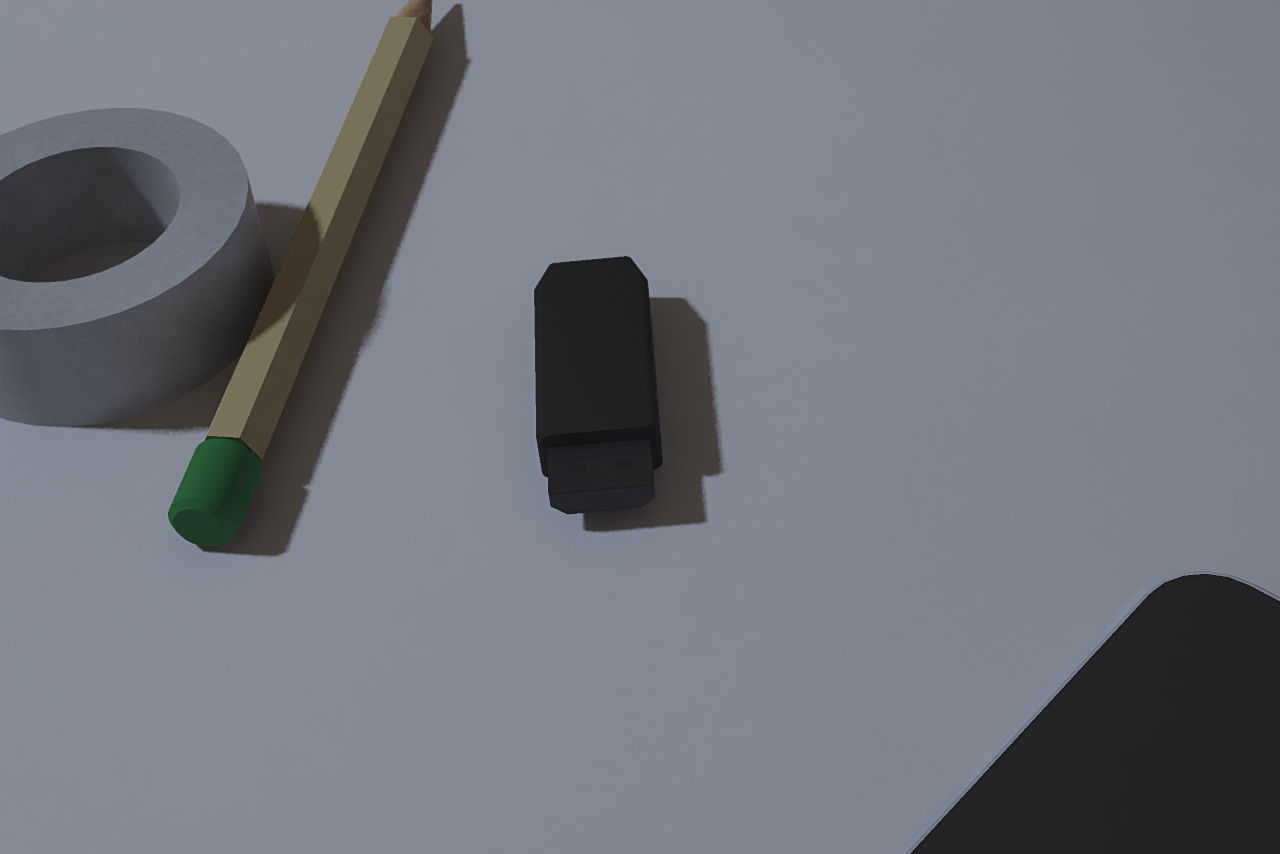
distance from camera to the plug located at x=596, y=385? 279 millimeters
distance from camera to the pencil located at x=300, y=291? 299 millimeters
distance from camera to point x=1261, y=749? 229 millimeters
